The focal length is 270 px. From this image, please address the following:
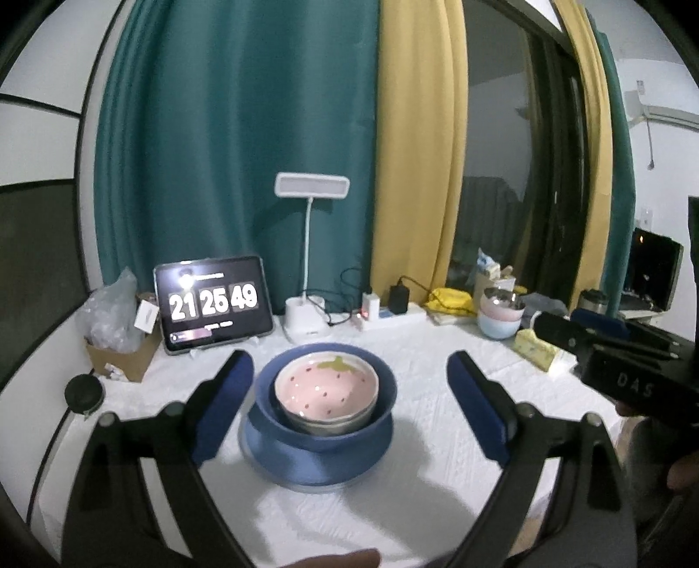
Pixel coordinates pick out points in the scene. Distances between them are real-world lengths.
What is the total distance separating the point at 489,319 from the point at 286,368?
476mm

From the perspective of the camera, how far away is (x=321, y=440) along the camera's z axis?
0.224m

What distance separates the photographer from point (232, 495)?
21.4cm

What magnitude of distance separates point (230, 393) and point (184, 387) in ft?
1.283

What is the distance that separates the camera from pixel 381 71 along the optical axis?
19.30 inches

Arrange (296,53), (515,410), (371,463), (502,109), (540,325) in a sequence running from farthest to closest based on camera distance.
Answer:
1. (502,109)
2. (296,53)
3. (371,463)
4. (540,325)
5. (515,410)

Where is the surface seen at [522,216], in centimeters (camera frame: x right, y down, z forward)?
(99.0, -37.2, 125.7)

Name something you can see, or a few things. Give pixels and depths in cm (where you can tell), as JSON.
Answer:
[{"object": "blue plate", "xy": [315, 465], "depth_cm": 26.9}, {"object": "cardboard box", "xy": [119, 344]}, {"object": "tablet clock", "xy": [214, 301], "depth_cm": 50.5}, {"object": "desk lamp", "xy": [308, 323], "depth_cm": 59.2}, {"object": "blue bowl", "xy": [325, 434]}, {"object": "pink strawberry bowl", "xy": [325, 385], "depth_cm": 34.5}]

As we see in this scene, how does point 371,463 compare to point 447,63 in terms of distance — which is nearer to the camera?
point 371,463

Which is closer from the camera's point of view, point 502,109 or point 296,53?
point 296,53

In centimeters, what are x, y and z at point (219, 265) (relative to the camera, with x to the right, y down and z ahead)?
(-27.2, -3.5, 52.6)

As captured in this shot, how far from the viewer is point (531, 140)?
3.516 feet

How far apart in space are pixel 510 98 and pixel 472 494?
64.00 inches

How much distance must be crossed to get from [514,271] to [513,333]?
3.369 ft

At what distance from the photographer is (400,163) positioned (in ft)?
1.857

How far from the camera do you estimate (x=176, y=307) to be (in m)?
0.454

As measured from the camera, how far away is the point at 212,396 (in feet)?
0.260

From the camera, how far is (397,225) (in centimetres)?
62.9
